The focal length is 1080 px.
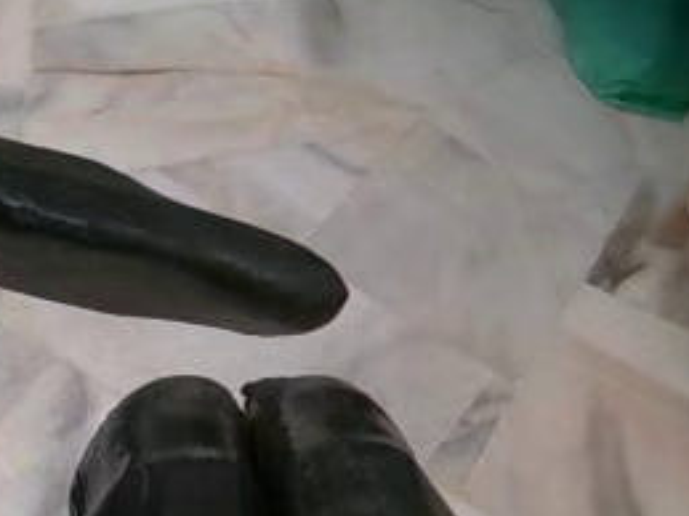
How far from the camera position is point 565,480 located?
1.19 m

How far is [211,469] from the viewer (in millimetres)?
73

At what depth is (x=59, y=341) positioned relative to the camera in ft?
3.71

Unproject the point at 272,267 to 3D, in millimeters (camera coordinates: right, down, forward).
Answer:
(-11, 2, 163)

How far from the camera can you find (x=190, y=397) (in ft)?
0.28

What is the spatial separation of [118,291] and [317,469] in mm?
104

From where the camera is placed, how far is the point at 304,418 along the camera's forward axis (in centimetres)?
8.0

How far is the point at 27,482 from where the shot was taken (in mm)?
1004

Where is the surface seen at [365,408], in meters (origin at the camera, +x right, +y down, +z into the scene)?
(0.001, 0.012, 0.084)

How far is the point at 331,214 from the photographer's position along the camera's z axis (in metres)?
1.38

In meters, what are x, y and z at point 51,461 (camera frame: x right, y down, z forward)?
(-0.290, 0.202, 1.027)

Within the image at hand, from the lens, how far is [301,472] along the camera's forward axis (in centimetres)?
7.2

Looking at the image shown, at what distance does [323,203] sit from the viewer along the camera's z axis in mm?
1391
